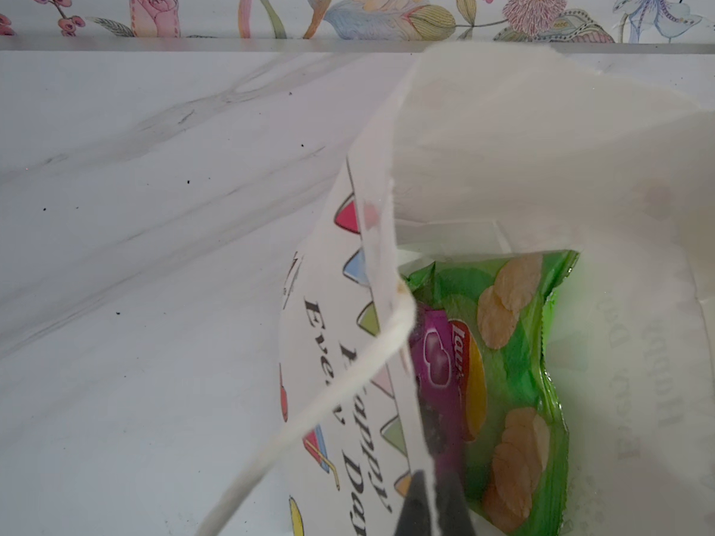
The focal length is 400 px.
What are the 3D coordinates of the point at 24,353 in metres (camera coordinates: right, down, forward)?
(-0.247, 0.061, 0.365)

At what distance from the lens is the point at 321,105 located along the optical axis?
45.7cm

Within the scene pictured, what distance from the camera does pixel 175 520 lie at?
0.32 metres

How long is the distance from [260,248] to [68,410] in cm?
17.8

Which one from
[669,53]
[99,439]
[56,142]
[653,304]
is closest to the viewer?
[653,304]

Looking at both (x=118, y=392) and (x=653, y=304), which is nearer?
(x=653, y=304)

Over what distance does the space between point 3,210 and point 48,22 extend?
0.688ft

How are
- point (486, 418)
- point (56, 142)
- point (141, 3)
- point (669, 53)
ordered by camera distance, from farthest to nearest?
point (669, 53), point (141, 3), point (56, 142), point (486, 418)

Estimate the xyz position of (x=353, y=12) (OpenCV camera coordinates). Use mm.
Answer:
(0, -288, 493)

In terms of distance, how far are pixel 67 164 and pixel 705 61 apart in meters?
0.81

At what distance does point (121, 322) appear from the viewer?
0.37 meters

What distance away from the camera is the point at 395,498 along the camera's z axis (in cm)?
10.1

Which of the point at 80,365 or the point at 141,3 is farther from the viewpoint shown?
the point at 141,3

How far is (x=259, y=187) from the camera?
0.42 m

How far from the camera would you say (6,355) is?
1.195 ft

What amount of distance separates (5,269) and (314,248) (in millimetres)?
368

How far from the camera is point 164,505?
0.33 meters

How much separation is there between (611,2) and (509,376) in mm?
561

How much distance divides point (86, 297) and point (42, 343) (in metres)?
0.04

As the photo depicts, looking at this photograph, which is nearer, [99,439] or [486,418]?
[486,418]

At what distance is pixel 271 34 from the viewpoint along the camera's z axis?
1.683 feet

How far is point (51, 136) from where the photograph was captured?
0.43 m

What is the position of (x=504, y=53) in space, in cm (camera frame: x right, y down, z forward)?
(3.9, -5.3, 10.1)
